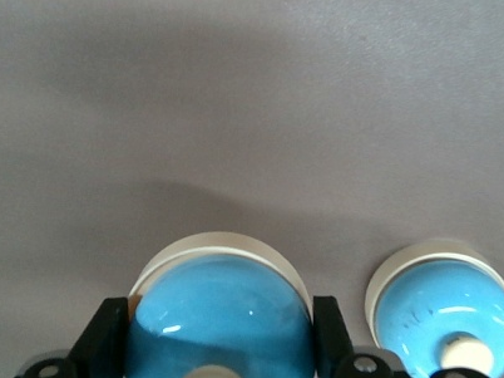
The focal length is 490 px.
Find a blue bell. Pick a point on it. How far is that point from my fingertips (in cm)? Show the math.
Where the fingertips would meet: pixel (219, 318), depth ≈ 16.4 cm
Blue bell: pixel (220, 342), depth ≈ 12.7 cm
Ahead = object depth − fingertip depth = 12.7 − 16.4 = -3.7 cm
Right of the fingertips ≈ 0.3 cm
Down from the fingertips ≈ -0.7 cm
Total distance = √(ahead² + right² + down²) = √((-3.7)² + 0.3² + (-0.7)²) = 3.8 cm
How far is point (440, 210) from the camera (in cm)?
21.6
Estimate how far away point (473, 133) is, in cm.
20.9
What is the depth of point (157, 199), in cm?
22.4
